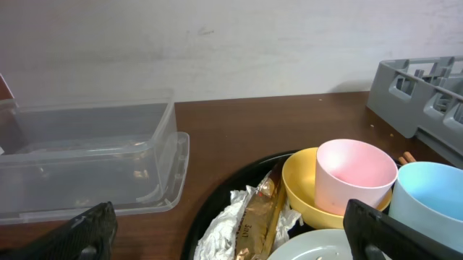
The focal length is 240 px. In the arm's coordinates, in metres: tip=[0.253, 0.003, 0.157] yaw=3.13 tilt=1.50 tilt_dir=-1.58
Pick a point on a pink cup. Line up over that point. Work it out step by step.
Pink cup: at (356, 170)
Going straight down, the gripper lands: below the picture
Error right in the picture ≈ 0.142 m
Error up in the picture ≈ 0.154 m
Picture right, in the arm's axes = (cos(yaw), sin(yaw)) = (cos(3.13), sin(3.13)) = (-1.000, 0.012)
Picture up, in the arm's axes = (-sin(yaw), cos(yaw)) = (-0.012, -1.000)
Move = error right × picture right + error up × picture up = 0.142 × (-1.000, 0.012) + 0.154 × (-0.012, -1.000) = (-0.144, -0.152) m
Goal = tip + move = (0.253, 0.003) + (-0.144, -0.152) = (0.109, -0.149) m
Distance to move = √((-0.144)² + (-0.152)²) = 0.209 m
Lined up already (within 0.02 m)? 0.209 ≥ 0.02, so no
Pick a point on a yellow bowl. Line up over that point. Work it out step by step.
Yellow bowl: at (320, 219)
Going straight down, the gripper lands: below the picture
Error right in the picture ≈ 0.087 m
Error up in the picture ≈ 0.102 m
Picture right, in the arm's axes = (cos(yaw), sin(yaw)) = (cos(3.13), sin(3.13)) = (-1.000, 0.012)
Picture up, in the arm's axes = (-sin(yaw), cos(yaw)) = (-0.012, -1.000)
Move = error right × picture right + error up × picture up = 0.087 × (-1.000, 0.012) + 0.102 × (-0.012, -1.000) = (-0.088, -0.101) m
Goal = tip + move = (0.253, 0.003) + (-0.088, -0.101) = (0.165, -0.098) m
Distance to move = √((-0.088)² + (-0.101)²) = 0.134 m
Lined up already (within 0.02 m)? 0.134 ≥ 0.02, so no
